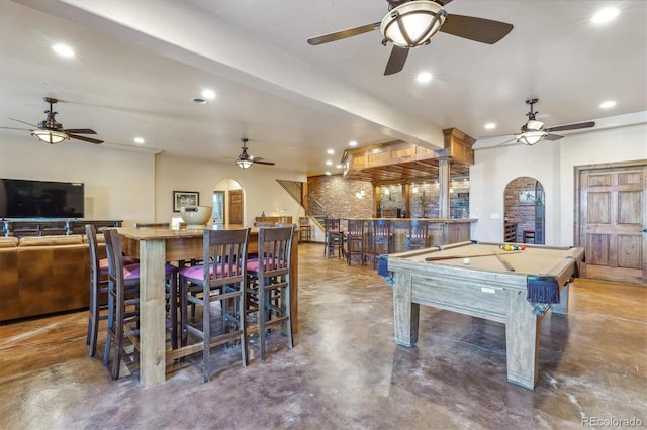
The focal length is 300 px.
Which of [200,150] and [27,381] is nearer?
[27,381]

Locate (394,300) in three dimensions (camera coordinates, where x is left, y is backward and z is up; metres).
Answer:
(-0.66, -2.83, -0.80)

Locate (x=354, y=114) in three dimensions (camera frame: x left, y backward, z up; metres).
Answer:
(-0.39, -3.89, 1.29)

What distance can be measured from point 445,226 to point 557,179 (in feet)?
7.92

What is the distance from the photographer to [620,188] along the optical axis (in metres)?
5.29

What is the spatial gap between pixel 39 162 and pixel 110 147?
133 cm

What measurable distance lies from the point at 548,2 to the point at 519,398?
9.56 ft

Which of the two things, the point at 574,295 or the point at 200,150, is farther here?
the point at 200,150

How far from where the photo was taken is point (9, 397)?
2.01 metres

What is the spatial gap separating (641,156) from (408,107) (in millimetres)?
4097

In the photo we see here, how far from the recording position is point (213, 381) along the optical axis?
7.25ft

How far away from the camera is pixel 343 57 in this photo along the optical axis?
10.4 ft

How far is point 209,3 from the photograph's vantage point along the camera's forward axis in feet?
7.67

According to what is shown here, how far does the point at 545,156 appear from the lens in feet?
20.1

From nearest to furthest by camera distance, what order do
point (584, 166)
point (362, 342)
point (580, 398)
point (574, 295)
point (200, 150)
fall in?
point (580, 398) → point (362, 342) → point (574, 295) → point (584, 166) → point (200, 150)

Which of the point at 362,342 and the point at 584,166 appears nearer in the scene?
the point at 362,342

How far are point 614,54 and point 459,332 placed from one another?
327 cm

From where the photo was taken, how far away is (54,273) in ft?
11.4

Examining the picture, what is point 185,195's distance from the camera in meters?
8.83

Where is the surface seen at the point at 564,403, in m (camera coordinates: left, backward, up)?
(-1.56, -1.97, -1.22)

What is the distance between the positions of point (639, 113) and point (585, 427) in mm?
5613

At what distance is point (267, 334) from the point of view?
3.07 m

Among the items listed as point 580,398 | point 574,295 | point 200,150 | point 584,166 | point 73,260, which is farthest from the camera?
point 200,150
